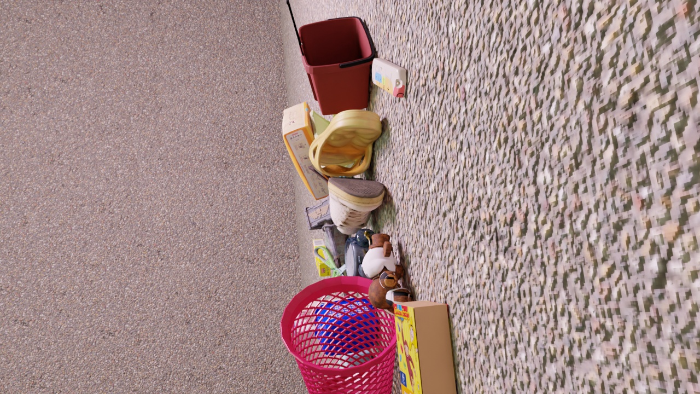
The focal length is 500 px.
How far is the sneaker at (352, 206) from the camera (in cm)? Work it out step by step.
Edges: (328, 193), (385, 193)
Actual size across the line of sight ≈ 9.9 cm
Apparent size = 385 − 328 = 57 px
Distance = focal length × actual size / apparent size = 500 × 9.9 / 57 = 86.8 cm
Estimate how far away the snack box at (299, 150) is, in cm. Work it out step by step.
Edges: (295, 104), (315, 200)
Actual size across the line of sight ≈ 23.7 cm
Apparent size = √((315 − 295)² + (200 − 104)²) = 98 px
Distance = focal length × actual size / apparent size = 500 × 23.7 / 98 = 120.9 cm
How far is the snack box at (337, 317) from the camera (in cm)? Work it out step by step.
Edges: (314, 316), (368, 309)
Actual size across the line of sight ≈ 11.4 cm
Apparent size = √((368 − 314)² + (316 − 309)²) = 54 px
Distance = focal length × actual size / apparent size = 500 × 11.4 / 54 = 105.6 cm
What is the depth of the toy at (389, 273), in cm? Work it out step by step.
Edges: (371, 236), (393, 306)
Actual size across the line of sight ≈ 10.7 cm
Apparent size = √((393 − 371)² + (306 − 236)²) = 73 px
Distance = focal length × actual size / apparent size = 500 × 10.7 / 73 = 73.3 cm
